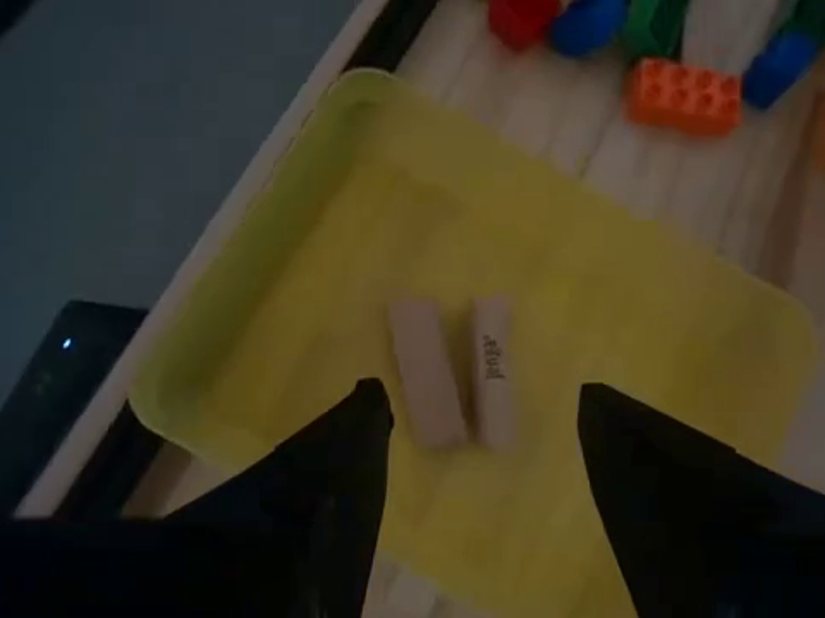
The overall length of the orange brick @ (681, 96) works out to 69 mm.
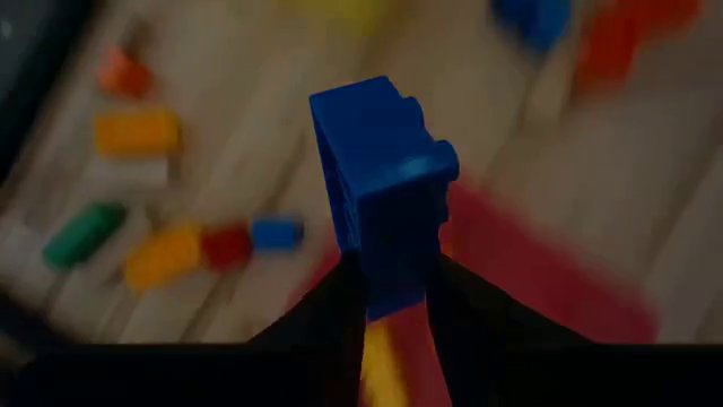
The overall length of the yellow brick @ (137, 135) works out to 70 mm.
